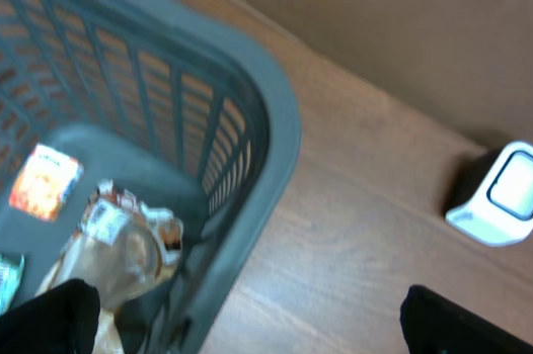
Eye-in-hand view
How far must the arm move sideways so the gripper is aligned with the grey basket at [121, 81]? 10.8 cm to the left.
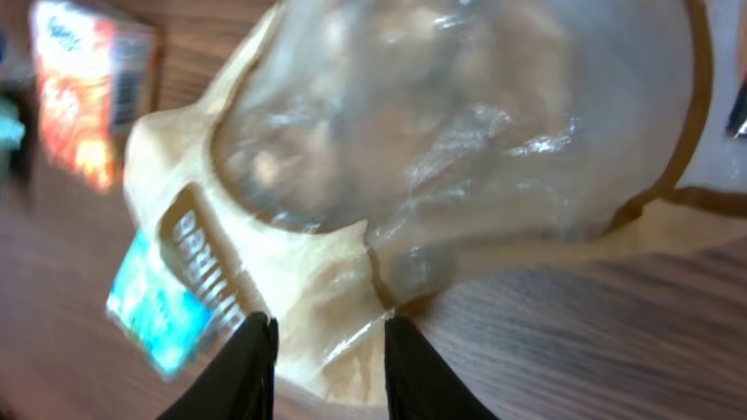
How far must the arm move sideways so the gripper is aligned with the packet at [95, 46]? 10.1 cm to the left.
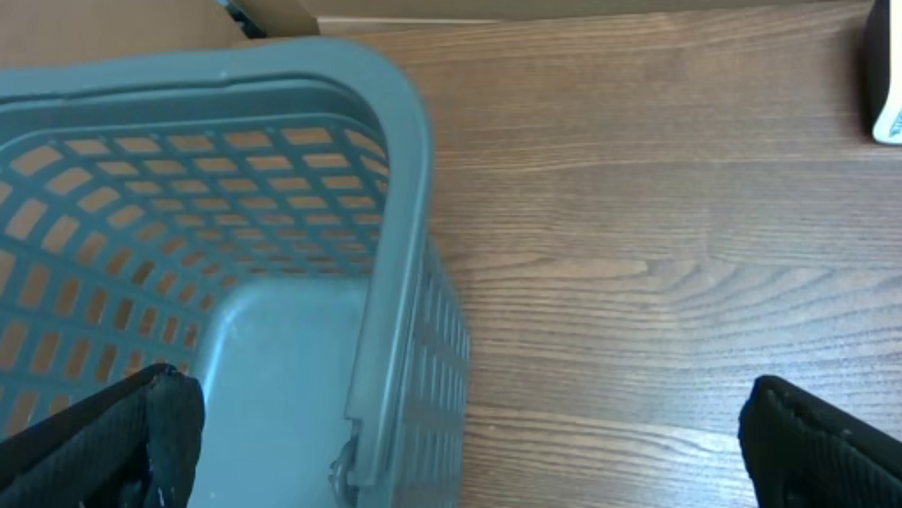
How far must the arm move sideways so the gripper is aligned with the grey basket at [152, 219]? 21.9 cm to the left.
